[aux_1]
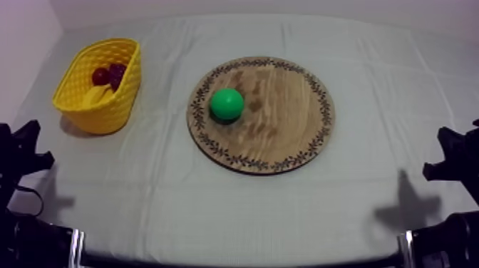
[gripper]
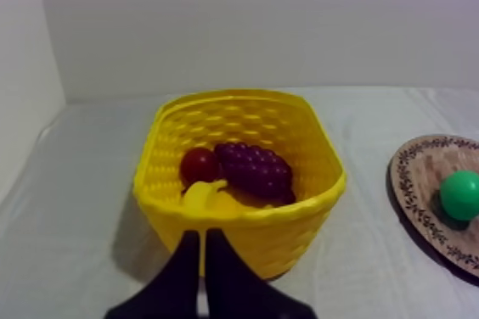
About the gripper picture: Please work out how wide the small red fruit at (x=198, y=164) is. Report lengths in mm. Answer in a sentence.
I'd put it at 48 mm.
